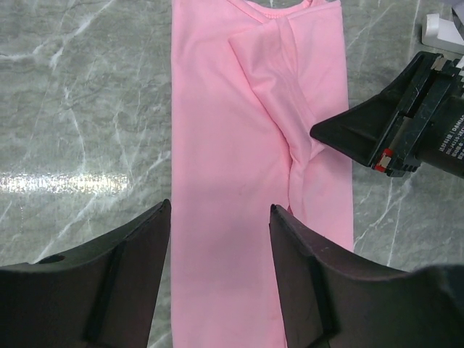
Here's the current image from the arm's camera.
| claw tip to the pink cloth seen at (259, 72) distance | 20.4cm |
